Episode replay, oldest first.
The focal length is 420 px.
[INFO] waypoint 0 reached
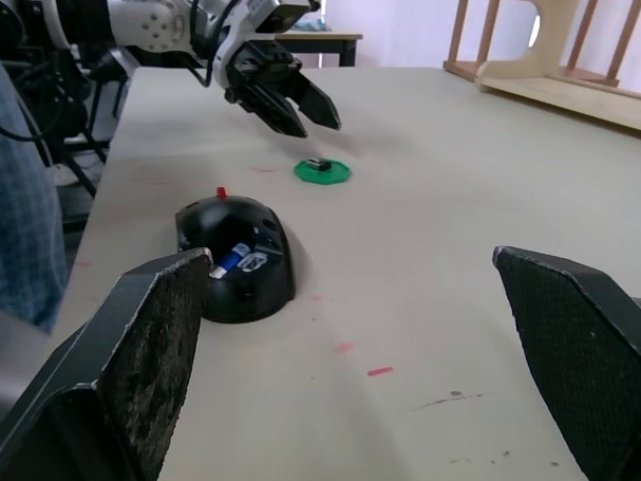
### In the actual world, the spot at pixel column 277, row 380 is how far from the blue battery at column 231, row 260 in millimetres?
67

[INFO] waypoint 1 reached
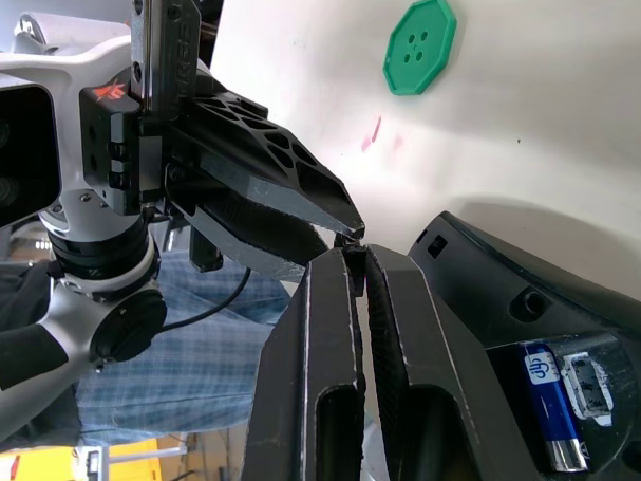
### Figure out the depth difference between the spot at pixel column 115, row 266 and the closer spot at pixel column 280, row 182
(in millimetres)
171

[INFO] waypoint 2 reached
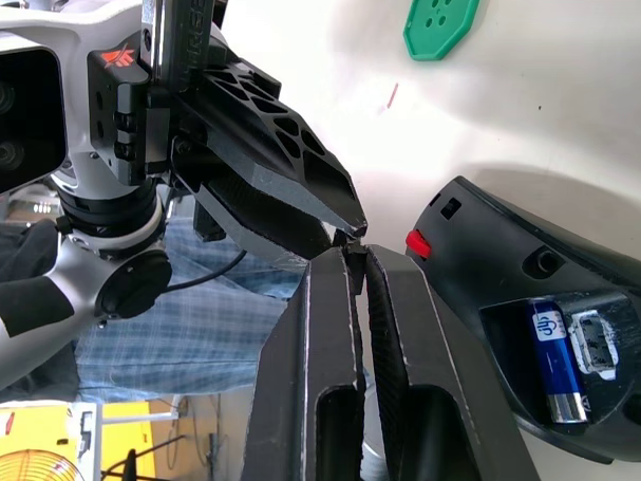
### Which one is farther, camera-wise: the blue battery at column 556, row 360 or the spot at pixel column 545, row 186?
spot at pixel column 545, row 186

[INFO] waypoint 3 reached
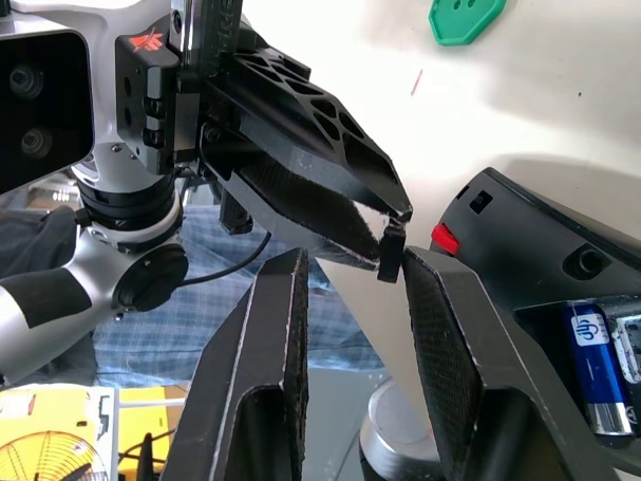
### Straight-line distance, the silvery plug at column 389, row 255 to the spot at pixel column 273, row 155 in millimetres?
40

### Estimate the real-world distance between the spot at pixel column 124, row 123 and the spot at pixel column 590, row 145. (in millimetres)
158

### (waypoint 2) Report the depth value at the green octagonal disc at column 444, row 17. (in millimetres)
200

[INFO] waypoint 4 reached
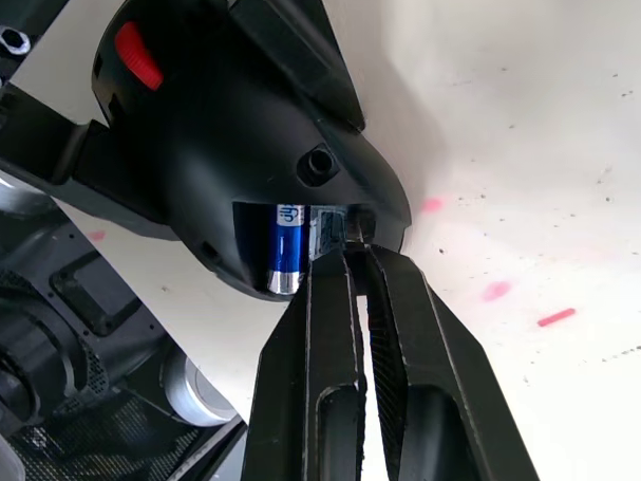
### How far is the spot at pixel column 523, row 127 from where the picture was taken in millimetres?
114

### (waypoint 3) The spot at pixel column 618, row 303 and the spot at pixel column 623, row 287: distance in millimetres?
8

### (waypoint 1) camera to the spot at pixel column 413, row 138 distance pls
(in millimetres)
209

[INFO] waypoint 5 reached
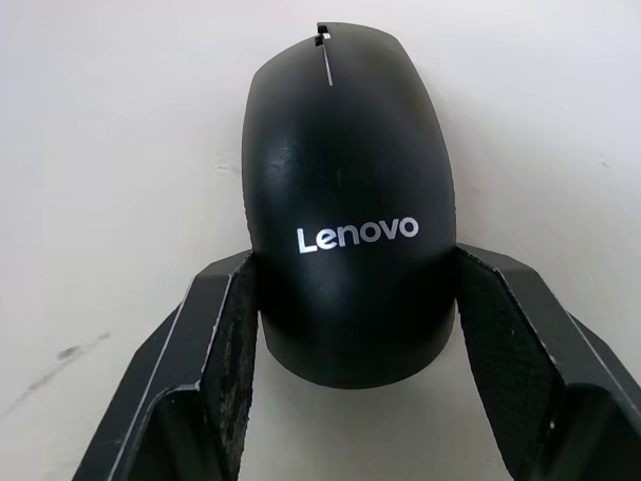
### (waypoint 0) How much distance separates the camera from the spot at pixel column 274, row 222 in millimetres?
230

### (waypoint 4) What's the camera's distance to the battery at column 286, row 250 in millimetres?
121

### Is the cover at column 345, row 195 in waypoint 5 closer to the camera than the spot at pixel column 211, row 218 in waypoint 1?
yes

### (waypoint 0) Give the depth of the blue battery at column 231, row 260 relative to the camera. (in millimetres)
206

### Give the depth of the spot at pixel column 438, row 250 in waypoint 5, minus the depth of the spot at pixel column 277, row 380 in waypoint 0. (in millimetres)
-74

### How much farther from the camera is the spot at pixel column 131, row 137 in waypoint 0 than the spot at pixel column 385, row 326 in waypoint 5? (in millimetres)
315

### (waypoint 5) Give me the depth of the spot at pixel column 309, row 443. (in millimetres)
86

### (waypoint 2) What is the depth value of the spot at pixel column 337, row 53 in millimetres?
293

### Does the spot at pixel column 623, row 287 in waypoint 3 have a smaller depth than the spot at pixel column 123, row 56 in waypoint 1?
yes

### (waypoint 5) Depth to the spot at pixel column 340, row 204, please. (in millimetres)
88

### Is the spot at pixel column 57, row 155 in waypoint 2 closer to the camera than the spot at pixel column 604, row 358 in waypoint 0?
no

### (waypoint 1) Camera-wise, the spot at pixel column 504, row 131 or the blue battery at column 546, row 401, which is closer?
blue battery at column 546, row 401

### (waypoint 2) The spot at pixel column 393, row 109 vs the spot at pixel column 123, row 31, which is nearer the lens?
spot at pixel column 123, row 31

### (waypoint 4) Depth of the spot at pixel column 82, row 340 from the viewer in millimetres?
323

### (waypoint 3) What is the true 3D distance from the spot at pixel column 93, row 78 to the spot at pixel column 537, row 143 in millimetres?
162

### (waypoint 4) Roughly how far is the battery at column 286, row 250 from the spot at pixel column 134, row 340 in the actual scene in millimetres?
286

